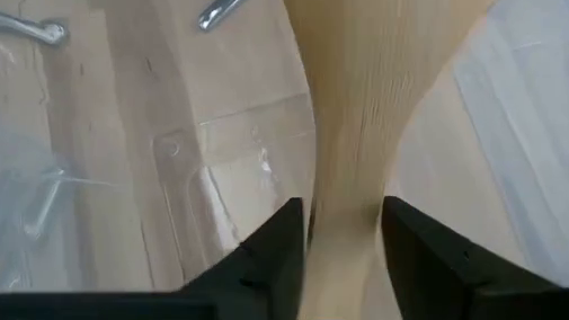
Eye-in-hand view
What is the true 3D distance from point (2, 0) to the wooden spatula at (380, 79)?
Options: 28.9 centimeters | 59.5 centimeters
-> 28.9 centimeters
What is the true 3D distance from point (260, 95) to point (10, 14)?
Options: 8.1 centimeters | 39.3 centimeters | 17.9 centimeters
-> 17.9 centimeters
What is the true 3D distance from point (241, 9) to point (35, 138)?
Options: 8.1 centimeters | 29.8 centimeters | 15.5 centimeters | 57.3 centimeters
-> 15.5 centimeters
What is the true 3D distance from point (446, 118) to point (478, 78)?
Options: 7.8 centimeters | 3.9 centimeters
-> 3.9 centimeters
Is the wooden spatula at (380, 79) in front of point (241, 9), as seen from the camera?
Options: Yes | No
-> Yes
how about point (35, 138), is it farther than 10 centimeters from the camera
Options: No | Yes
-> Yes
